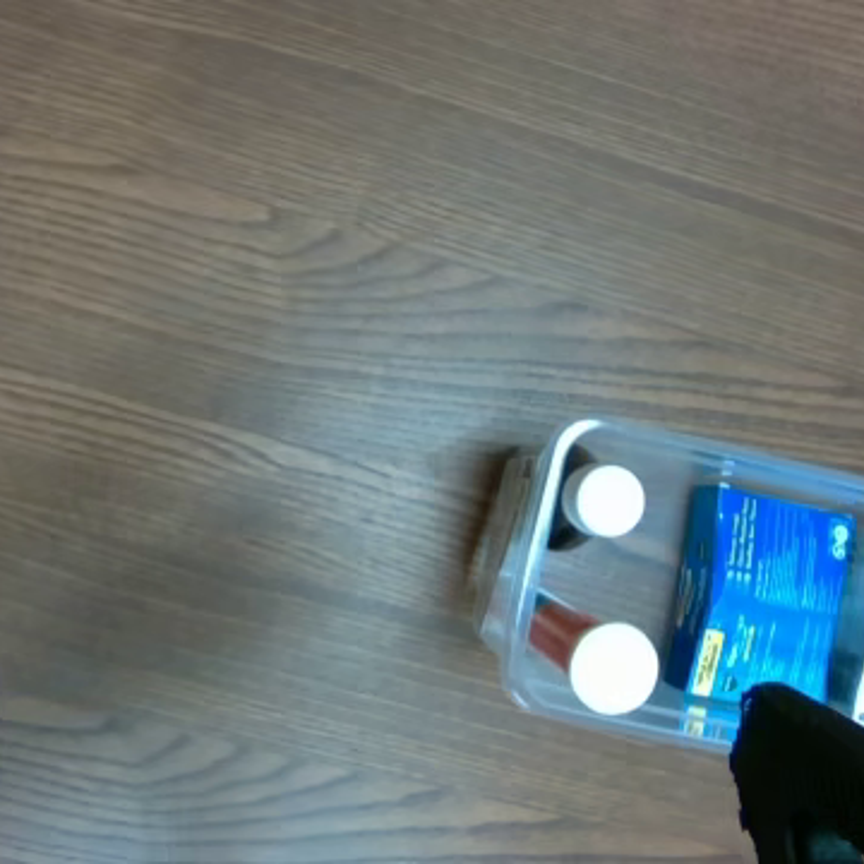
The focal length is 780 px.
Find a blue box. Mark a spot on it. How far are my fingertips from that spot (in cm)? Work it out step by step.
Where the fingertips would meet: pixel (354, 711), depth ≈ 9.5 cm
Blue box: pixel (766, 543), depth ≈ 41.4 cm
Forward = object depth - fingertip depth = 41.4 - 9.5 = 31.9 cm
Right of the fingertips ≈ 21.7 cm
Down from the fingertips ≈ 2.4 cm
Total distance = √(forward² + right² + down²) = √(31.9² + 21.7² + 2.4²) = 38.7 cm
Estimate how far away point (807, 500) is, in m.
0.453
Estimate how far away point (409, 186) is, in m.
0.435
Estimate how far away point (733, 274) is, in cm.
45.8
